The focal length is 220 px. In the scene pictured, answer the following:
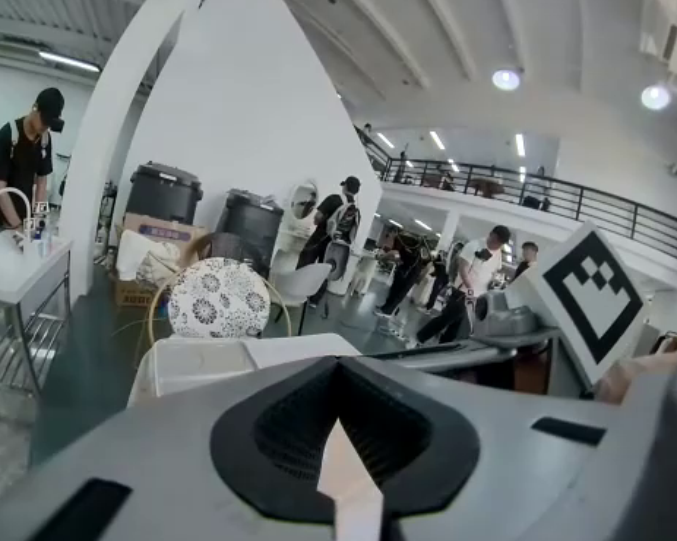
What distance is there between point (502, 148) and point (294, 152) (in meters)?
6.883

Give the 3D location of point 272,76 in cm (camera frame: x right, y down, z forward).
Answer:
(-76.2, -226.0, 197.0)

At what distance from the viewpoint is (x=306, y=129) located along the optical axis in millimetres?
2550

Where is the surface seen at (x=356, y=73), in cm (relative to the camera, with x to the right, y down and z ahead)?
(58.8, -598.6, 527.1)

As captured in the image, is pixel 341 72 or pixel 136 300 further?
pixel 341 72

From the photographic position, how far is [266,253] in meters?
2.098

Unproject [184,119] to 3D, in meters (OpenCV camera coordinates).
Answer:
(-1.535, -1.491, 1.629)

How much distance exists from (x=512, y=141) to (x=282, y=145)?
679.3cm

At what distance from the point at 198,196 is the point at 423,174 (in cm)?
593.7

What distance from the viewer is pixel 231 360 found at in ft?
1.533

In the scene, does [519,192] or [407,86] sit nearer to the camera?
[519,192]

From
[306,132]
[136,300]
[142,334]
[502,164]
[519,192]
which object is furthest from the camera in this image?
[502,164]

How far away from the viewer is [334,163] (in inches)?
120.94

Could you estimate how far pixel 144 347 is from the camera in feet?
3.449

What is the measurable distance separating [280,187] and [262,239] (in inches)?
39.48

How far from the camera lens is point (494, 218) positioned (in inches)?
165.89

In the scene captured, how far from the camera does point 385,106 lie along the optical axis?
6.106m

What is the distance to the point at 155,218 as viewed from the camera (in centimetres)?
122.7

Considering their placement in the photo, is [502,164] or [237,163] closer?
[237,163]

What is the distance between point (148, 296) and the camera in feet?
4.399

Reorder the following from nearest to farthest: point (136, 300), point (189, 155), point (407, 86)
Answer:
1. point (136, 300)
2. point (189, 155)
3. point (407, 86)

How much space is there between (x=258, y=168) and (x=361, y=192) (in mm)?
1950

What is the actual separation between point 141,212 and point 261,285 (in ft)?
4.201
